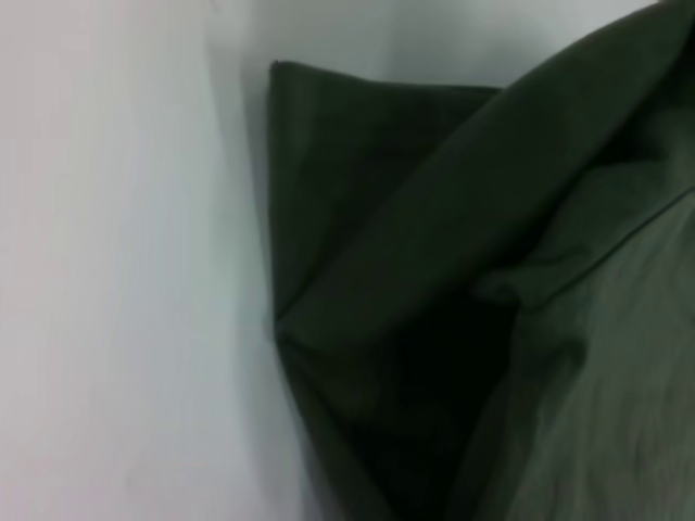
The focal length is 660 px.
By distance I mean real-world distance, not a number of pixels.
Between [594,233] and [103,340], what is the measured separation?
0.362 feet

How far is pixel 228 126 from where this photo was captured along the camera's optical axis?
0.165m

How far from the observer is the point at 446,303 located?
0.173 metres

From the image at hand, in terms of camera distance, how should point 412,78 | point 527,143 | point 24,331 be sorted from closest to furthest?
point 24,331 < point 527,143 < point 412,78

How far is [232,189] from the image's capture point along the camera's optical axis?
16.5cm

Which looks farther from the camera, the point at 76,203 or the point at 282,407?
the point at 282,407

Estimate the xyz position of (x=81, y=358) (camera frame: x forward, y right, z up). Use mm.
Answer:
(139, -54, -20)

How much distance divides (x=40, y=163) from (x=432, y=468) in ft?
0.402

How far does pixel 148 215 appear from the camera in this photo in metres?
0.150

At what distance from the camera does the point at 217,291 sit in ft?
0.525

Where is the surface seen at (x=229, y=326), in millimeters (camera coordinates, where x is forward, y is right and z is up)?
(161, -27, -15)

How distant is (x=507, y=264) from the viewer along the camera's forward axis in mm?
156

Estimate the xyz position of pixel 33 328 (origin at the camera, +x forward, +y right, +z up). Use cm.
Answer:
(13.3, -6.1, -1.3)

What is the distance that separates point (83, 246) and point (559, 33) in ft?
0.678

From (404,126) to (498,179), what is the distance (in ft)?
0.152

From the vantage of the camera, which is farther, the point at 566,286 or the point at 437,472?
the point at 437,472

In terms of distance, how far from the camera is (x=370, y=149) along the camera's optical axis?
185mm

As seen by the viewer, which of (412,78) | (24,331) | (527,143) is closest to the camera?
(24,331)

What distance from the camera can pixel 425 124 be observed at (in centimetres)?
19.6

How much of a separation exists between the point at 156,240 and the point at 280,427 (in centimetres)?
5.7

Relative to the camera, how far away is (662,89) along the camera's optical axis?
157mm
